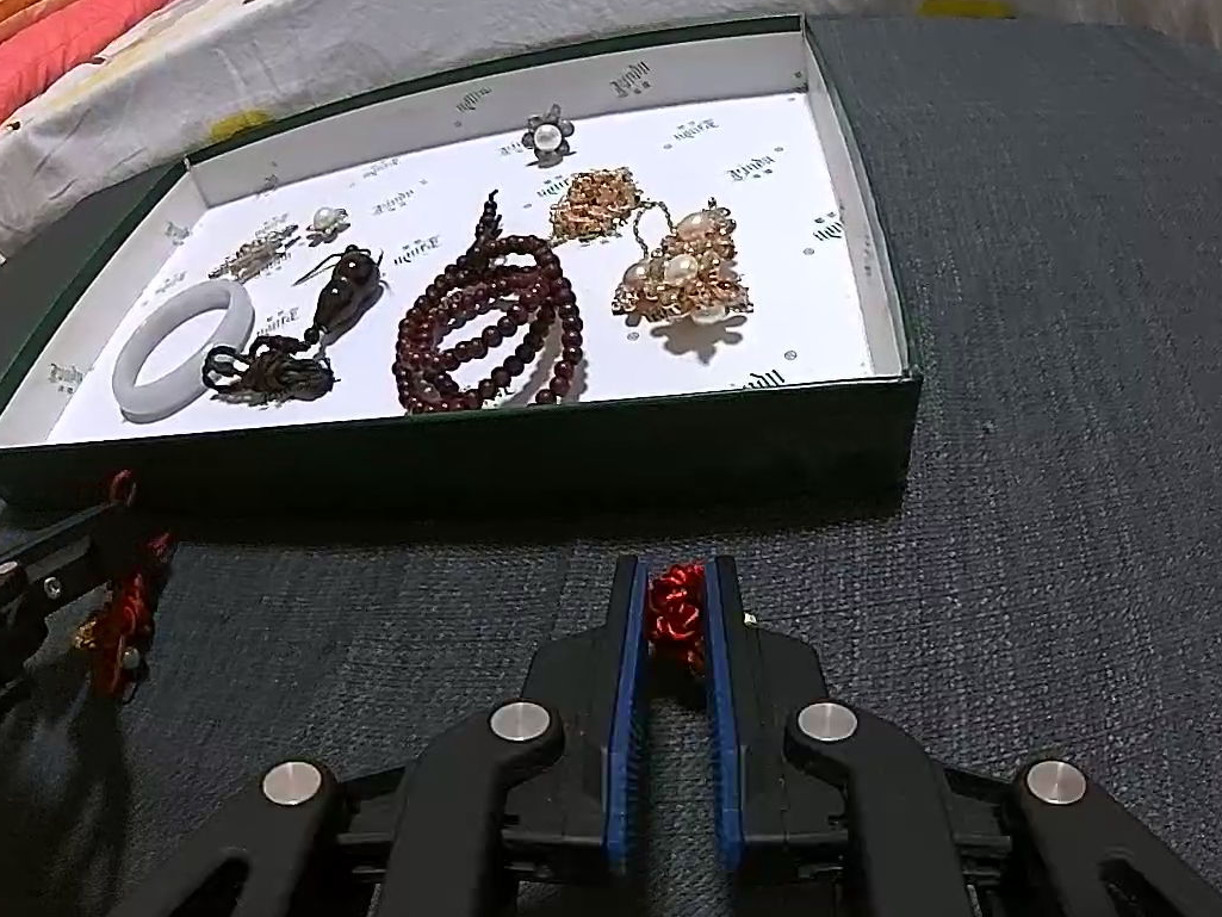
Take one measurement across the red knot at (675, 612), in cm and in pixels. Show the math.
Real size ≈ 1.8 cm
Opposite edges: (674, 662), (676, 564)
Size in the image = sqrt((676 - 674)^2 + (662 - 564)^2) = 98 px
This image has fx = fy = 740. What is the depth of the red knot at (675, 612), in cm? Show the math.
Depth = focal length * real size / size in the image = 740 * 1.8 / 98 = 13.6 cm
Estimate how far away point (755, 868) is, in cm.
6.4
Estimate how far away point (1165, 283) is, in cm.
18.9
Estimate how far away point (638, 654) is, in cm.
9.6
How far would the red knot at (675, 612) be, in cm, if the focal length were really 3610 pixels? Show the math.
Depth = focal length * real size / size in the image = 3610 * 1.8 / 98 = 66.3 cm
